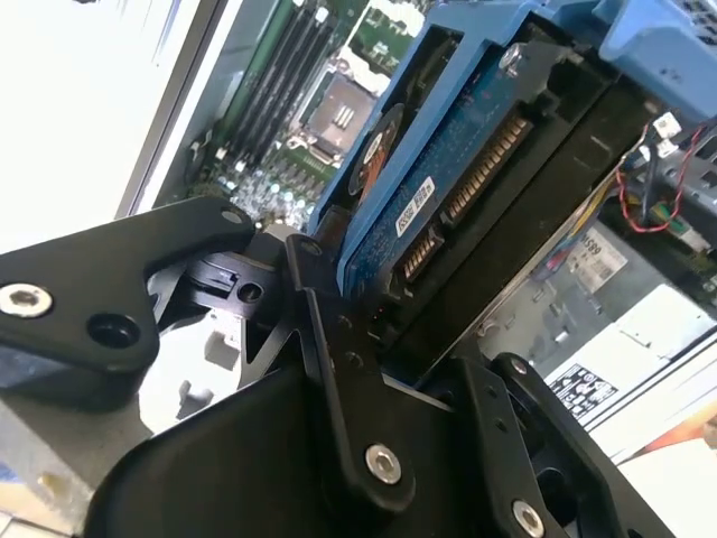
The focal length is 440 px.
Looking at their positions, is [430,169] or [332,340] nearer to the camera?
[332,340]

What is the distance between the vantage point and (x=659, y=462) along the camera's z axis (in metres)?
0.75

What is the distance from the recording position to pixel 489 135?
0.281 feet

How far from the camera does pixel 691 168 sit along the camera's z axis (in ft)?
1.11

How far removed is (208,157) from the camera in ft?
1.40

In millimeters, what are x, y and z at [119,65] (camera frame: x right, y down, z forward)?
(-225, -194, 411)

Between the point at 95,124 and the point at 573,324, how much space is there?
0.48 meters

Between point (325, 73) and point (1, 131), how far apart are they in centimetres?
34.0

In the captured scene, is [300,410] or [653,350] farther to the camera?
[653,350]

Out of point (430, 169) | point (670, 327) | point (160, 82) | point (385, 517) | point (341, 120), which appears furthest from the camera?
point (341, 120)

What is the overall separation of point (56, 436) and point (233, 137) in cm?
39.6

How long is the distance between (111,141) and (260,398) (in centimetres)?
46.6

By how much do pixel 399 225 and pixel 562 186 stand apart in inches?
1.47

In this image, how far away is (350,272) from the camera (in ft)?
0.39

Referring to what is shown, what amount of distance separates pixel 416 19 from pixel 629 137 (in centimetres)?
32.2

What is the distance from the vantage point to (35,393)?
0.194 feet

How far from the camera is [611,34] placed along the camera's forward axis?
0.225ft

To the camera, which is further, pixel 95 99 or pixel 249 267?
pixel 95 99

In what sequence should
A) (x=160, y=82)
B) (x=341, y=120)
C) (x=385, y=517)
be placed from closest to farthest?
(x=385, y=517), (x=160, y=82), (x=341, y=120)

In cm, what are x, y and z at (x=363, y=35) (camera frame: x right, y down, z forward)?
(0.4, -20.0, 37.0)

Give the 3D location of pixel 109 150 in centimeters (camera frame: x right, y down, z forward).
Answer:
(-25.6, -12.5, 44.9)

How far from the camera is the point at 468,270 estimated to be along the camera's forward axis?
92 millimetres

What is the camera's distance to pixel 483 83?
0.308 ft
